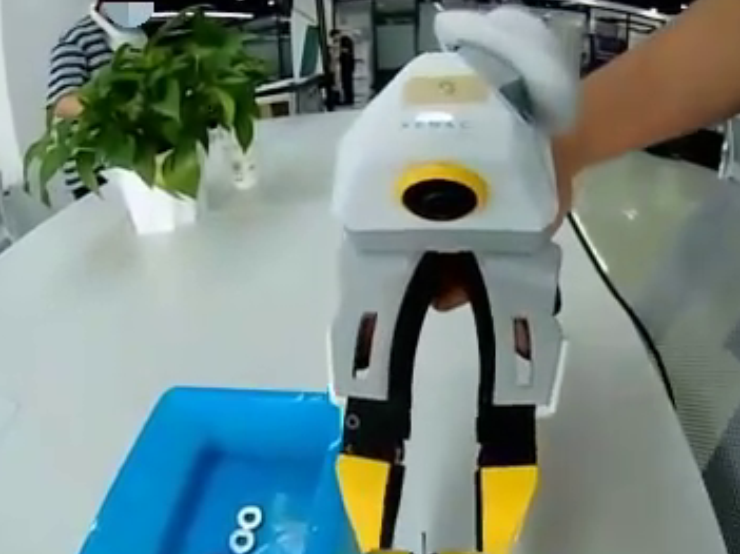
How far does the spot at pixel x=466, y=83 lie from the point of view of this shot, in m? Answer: about 0.124 m
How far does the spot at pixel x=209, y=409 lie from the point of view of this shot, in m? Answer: about 0.251 m
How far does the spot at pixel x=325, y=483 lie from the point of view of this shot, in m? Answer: about 0.188 m
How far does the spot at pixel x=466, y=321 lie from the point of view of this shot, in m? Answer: about 0.375 m
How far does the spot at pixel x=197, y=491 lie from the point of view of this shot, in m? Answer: about 0.237 m
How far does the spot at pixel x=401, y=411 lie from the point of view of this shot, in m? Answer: about 0.159 m
